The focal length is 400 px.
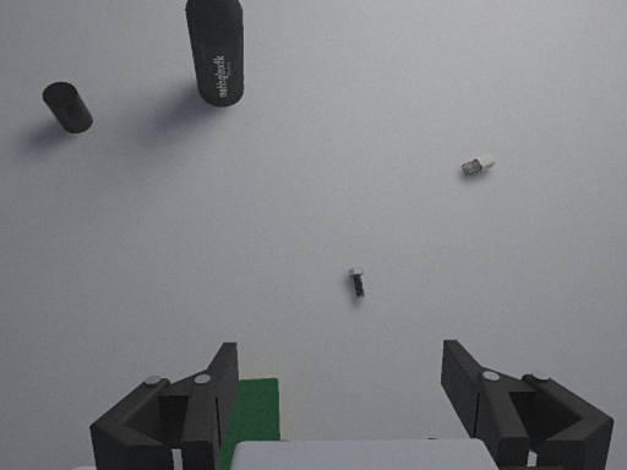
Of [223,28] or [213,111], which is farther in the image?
[213,111]

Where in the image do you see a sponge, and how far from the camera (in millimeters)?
(251, 416), 296 millimeters

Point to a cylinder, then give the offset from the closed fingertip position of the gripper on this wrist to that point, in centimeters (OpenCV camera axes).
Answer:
(67,107), offset (-22.0, -15.8, 19.1)

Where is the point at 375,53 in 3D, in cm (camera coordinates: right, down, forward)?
(7.2, -21.1, 46.8)

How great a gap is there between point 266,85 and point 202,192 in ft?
0.466

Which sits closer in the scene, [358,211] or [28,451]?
[28,451]

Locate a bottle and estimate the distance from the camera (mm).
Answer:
[217, 49], 340 mm

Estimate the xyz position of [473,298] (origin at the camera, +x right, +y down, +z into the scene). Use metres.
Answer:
(0.152, 0.060, 0.382)

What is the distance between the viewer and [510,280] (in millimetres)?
394

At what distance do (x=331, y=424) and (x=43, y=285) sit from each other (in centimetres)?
25.9

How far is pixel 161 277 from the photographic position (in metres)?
0.344

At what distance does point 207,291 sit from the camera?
346 mm

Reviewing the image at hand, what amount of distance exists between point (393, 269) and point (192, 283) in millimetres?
183

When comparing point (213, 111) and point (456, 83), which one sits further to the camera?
point (456, 83)

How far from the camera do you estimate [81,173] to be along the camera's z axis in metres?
0.365

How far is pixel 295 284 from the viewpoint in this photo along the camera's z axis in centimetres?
36.0

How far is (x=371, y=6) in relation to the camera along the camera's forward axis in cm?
49.3

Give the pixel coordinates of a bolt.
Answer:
[358, 280]

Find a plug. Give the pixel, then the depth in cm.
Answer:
(479,164), 42.2 cm

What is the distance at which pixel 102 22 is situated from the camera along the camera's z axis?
424 mm

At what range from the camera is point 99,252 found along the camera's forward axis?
0.343 meters

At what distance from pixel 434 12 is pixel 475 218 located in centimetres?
27.9
